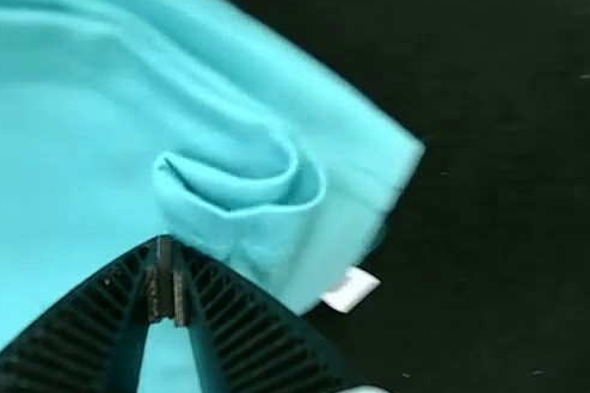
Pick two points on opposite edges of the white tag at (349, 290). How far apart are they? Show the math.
Real size ≈ 1.5 cm
Edges: (333, 308), (367, 272)
Apparent size = sqrt((367 - 333)^2 + (308 - 272)^2) = 50 px
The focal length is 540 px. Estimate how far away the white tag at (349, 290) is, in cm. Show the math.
Depth = focal length * real size / apparent size = 540 * 1.5 / 50 = 16.2 cm
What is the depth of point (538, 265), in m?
0.158
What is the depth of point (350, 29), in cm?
15.0
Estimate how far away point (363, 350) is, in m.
0.168
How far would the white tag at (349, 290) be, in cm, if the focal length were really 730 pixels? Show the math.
Depth = focal length * real size / apparent size = 730 * 1.5 / 50 = 21.9 cm
